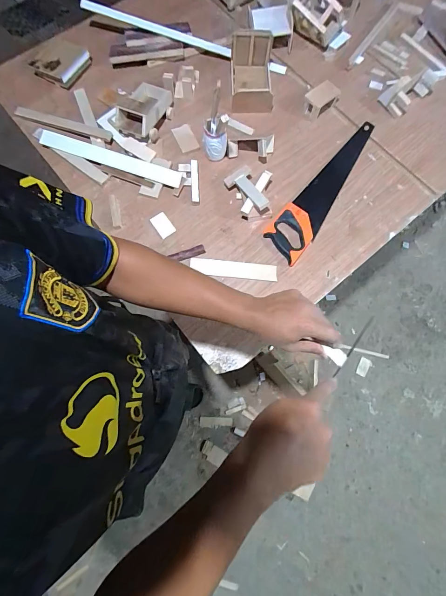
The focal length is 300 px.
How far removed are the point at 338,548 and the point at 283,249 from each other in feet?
4.253

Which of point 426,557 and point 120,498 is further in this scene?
point 426,557

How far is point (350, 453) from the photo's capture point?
53.48 inches

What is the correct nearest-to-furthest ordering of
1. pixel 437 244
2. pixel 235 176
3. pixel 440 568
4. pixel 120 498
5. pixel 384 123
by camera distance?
pixel 120 498 → pixel 235 176 → pixel 384 123 → pixel 440 568 → pixel 437 244

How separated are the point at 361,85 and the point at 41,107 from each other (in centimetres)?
97.6

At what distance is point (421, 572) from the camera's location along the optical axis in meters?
1.228

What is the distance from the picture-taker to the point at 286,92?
3.106ft

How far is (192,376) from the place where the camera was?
1444mm

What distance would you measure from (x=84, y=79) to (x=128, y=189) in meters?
0.396

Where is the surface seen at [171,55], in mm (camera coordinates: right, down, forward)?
(-156, -726, 905)

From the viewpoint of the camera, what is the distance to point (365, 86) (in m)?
0.931

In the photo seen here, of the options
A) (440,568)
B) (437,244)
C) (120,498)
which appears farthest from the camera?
(437,244)

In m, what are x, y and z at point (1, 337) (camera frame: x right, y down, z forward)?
(-0.148, 0.027, 0.201)

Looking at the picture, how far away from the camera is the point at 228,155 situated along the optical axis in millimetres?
847

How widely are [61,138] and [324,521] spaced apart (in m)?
1.687

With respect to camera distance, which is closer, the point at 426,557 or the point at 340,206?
the point at 340,206

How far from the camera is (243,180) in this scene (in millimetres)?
803

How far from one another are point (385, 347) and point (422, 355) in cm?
17.9

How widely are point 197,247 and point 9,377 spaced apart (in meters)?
0.618

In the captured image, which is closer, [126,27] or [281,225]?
[281,225]

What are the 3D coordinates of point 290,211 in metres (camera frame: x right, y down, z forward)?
(0.178, -0.227, 0.798)

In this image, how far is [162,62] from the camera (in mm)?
921

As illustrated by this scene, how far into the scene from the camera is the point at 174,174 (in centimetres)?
82.7
